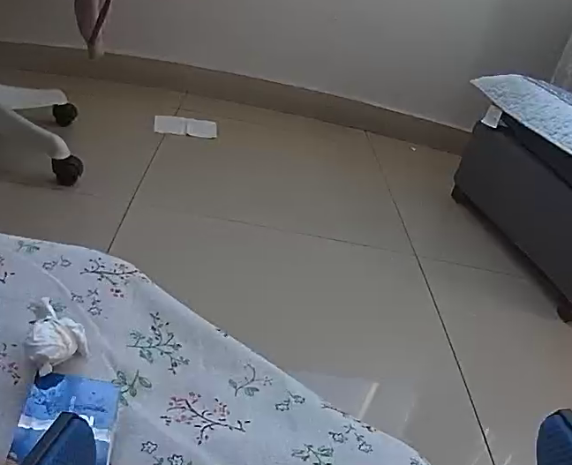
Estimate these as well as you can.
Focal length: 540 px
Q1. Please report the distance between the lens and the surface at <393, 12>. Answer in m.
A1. 1.58 meters

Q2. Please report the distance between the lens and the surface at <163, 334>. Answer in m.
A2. 0.39 meters

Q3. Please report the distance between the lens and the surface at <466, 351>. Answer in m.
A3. 0.86 meters

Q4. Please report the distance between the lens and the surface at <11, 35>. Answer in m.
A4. 1.56 meters

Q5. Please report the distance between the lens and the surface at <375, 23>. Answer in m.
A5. 1.60 meters

